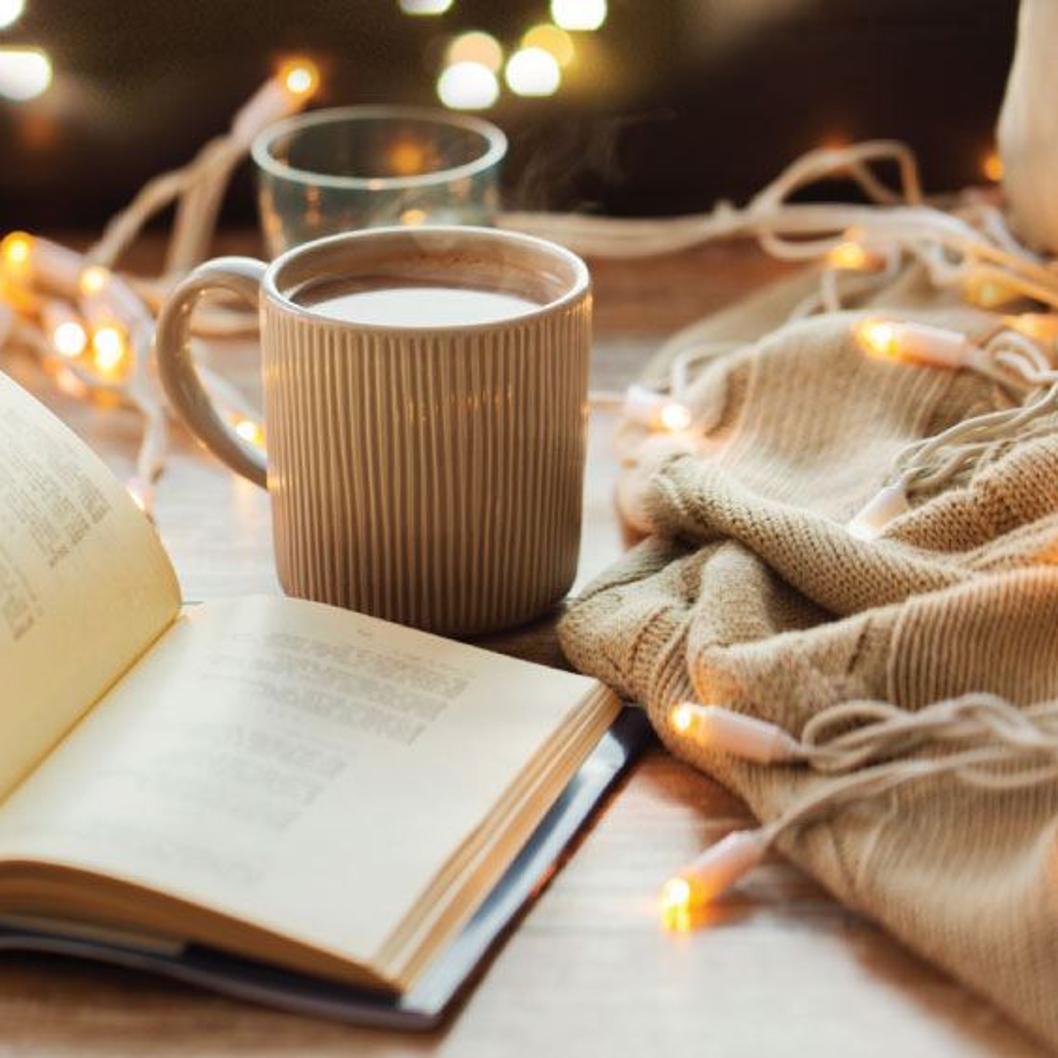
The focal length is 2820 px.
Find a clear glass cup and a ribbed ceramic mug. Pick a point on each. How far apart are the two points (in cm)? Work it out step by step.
Clear glass cup: at (374, 171), depth ~ 90.5 cm
Ribbed ceramic mug: at (412, 420), depth ~ 69.3 cm
Difference in the image plane ~ 8.8 cm
Depth difference = 90.5 - 69.3 = 21.2 cm
Distance = sqrt(difference in the image plane**2 + depth difference**2) = sqrt(8.8**2 + 21.2**2) = 23.0 cm
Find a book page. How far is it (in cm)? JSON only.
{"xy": [288, 767], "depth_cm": 64.5}
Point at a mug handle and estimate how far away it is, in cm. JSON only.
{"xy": [186, 369], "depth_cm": 75.2}
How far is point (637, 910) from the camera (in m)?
0.633
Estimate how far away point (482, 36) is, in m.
0.964
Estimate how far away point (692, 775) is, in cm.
67.5
